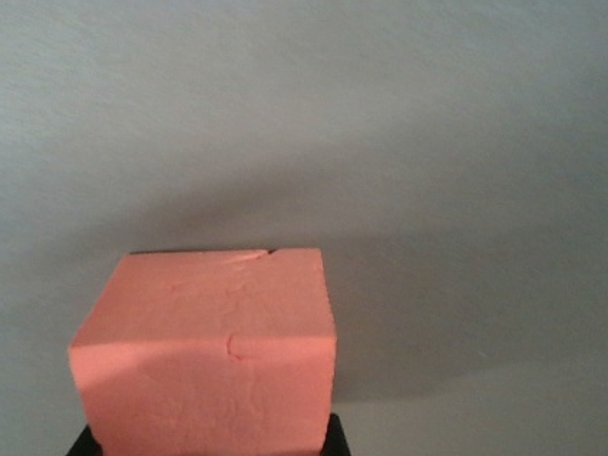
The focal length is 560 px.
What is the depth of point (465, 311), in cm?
17.9
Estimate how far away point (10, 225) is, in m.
0.175
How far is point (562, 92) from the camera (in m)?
0.155
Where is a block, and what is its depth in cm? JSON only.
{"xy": [204, 352], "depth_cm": 12.7}
